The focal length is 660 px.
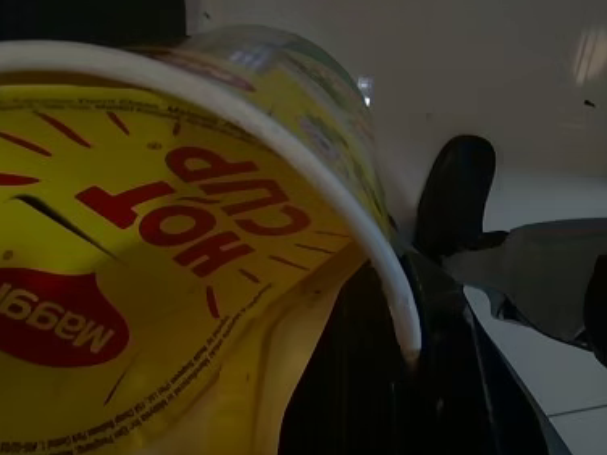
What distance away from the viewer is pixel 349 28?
0.61 meters

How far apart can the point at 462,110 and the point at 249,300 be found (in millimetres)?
562

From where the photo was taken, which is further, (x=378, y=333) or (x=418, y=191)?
(x=418, y=191)

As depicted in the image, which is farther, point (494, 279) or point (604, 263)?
point (494, 279)

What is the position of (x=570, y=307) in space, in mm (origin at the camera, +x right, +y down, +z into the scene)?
(176, 53, 422)

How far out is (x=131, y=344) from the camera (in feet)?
0.41

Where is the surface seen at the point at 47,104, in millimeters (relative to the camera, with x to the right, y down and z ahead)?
(-34, -16, 88)

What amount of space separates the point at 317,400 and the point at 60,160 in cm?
5.6

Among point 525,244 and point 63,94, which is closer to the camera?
point 63,94

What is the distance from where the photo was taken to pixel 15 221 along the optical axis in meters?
0.10

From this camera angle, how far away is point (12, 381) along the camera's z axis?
109mm

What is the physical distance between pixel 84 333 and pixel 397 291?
68 mm

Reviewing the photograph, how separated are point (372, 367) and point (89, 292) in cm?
6.2

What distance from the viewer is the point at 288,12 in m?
0.59

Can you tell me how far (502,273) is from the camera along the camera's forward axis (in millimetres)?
525

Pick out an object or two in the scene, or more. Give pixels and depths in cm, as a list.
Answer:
- yellow noodle cup (107, 315): 11.9 cm

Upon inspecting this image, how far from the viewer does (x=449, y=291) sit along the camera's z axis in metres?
0.08

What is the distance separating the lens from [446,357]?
0.07m
